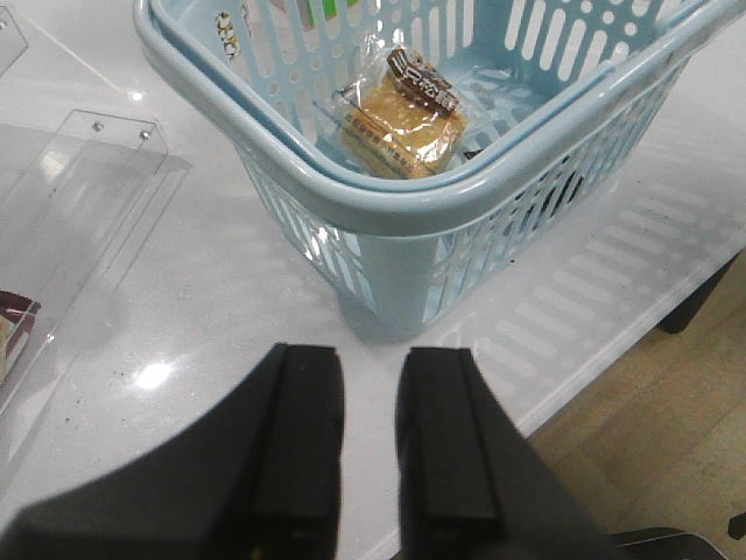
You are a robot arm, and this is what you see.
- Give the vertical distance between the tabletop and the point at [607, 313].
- 0.0 cm
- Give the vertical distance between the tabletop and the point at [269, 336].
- 0.0 cm
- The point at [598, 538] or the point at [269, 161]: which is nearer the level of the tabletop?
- The point at [269, 161]
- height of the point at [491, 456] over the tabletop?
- 26.5 cm
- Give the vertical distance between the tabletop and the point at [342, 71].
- 7.4 cm
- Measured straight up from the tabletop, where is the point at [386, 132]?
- 6.3 cm
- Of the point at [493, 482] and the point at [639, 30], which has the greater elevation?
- The point at [493, 482]
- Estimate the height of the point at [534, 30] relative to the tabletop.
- 5.3 cm
